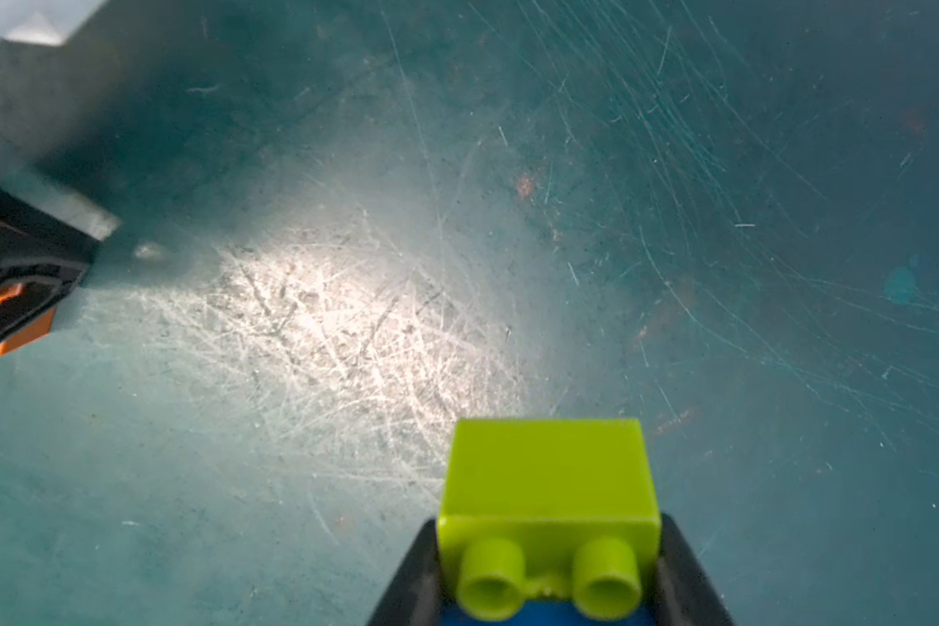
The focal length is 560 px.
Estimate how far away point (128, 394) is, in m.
0.21
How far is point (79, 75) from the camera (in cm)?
18.3
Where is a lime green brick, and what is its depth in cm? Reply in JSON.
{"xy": [549, 523], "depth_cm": 7.9}
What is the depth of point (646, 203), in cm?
19.6
